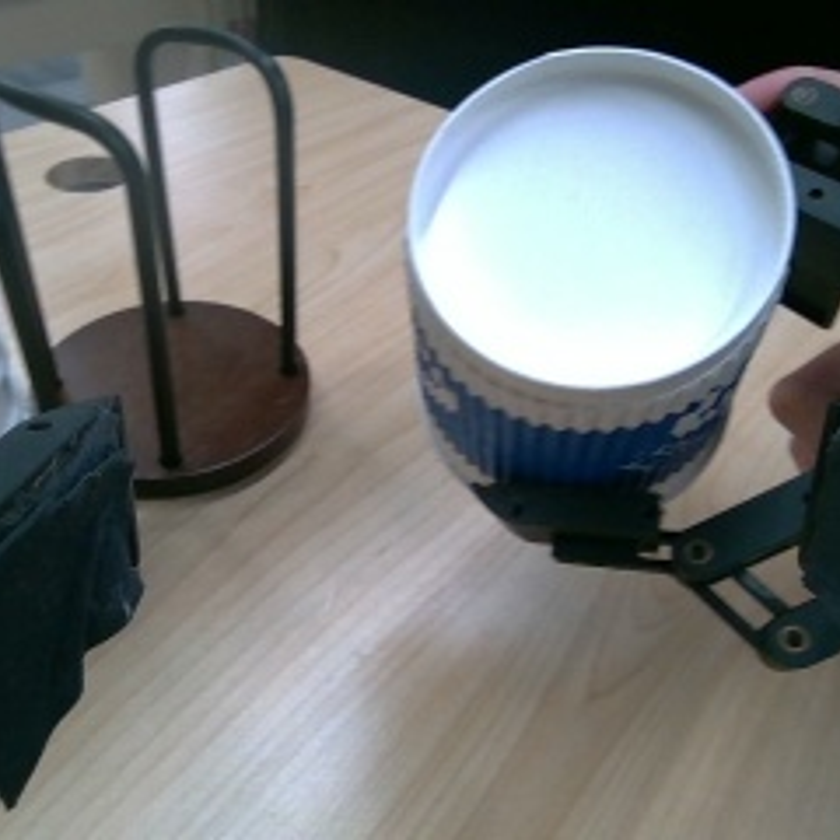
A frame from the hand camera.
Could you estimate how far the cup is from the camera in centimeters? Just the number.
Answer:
13.5
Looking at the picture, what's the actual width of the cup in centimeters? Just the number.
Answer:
6.2
